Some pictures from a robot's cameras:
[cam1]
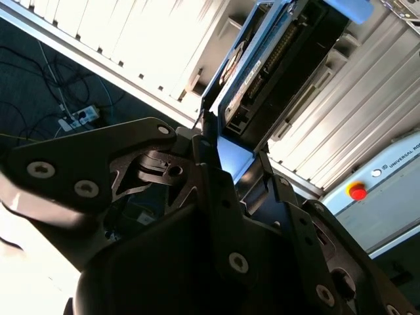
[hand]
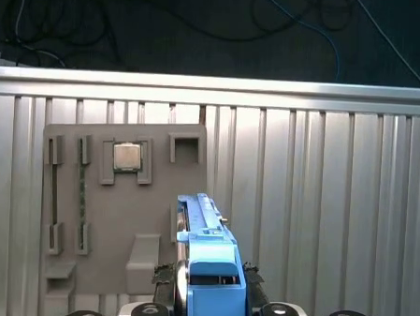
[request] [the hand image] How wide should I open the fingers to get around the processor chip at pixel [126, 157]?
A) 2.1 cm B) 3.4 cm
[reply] B) 3.4 cm
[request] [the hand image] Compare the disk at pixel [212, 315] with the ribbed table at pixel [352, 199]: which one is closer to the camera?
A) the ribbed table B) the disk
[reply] B) the disk
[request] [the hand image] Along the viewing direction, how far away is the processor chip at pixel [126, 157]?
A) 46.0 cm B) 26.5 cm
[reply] A) 46.0 cm
